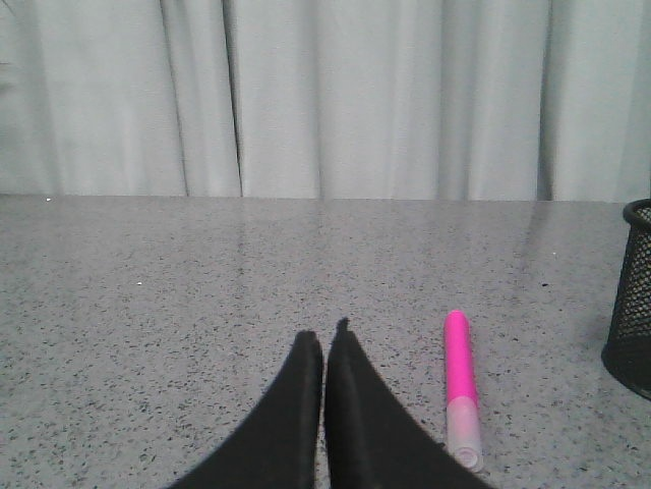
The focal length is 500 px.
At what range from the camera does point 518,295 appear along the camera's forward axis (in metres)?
0.398

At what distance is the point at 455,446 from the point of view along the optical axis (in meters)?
0.238

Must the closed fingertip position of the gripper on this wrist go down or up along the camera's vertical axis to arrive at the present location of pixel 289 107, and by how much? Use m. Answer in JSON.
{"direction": "up", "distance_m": 0.178}

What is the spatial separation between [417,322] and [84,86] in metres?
0.500

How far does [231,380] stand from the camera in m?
0.287

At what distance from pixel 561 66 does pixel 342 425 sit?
67.8 cm

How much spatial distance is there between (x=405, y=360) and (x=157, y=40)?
48.3 centimetres

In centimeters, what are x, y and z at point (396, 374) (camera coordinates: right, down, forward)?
(4.1, 8.8, 29.5)

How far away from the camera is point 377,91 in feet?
2.072

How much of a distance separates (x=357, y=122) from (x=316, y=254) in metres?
0.247

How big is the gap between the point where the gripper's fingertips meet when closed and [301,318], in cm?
24.3

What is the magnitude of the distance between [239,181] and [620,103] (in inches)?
19.49

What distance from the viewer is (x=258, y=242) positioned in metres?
0.499

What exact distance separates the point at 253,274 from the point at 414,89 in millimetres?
328

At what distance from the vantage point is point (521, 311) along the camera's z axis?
37.4cm

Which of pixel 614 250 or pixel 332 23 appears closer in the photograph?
pixel 614 250

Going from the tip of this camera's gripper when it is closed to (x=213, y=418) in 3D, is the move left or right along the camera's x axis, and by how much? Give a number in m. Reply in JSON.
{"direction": "left", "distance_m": 0.057}

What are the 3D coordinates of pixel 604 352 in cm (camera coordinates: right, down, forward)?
(17.2, 7.9, 31.3)

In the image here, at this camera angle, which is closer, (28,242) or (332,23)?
(28,242)

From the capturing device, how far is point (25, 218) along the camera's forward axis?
21.98 inches

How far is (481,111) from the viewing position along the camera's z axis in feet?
2.094

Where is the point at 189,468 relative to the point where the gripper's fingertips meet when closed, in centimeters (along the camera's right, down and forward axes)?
(-6.1, 7.5, 10.9)

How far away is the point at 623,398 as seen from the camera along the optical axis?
0.278m

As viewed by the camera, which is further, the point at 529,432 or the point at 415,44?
the point at 415,44

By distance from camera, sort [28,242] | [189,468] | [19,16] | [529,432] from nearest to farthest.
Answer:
1. [189,468]
2. [529,432]
3. [28,242]
4. [19,16]

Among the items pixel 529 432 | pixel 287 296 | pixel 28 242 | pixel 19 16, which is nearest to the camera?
pixel 529 432

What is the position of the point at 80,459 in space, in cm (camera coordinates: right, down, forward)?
(-11.1, 10.7, 22.9)
